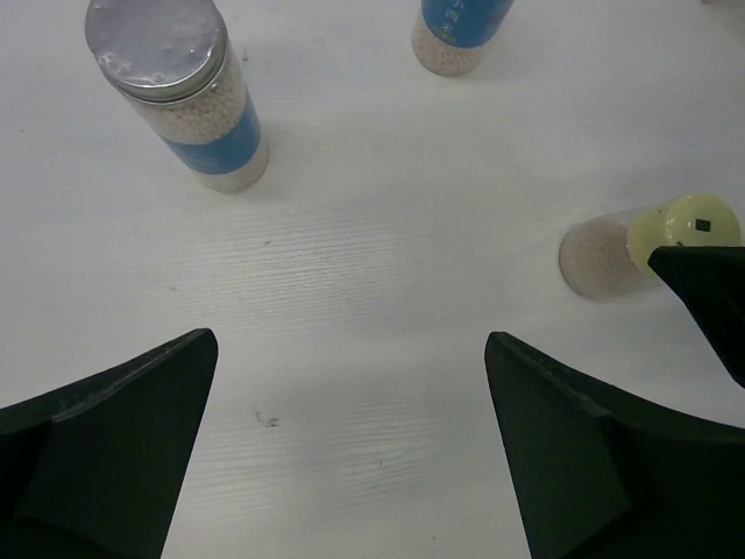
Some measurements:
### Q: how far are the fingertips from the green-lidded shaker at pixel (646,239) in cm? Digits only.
20.6

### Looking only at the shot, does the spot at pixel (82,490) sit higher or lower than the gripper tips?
lower

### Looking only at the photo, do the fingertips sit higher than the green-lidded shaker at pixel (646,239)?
no

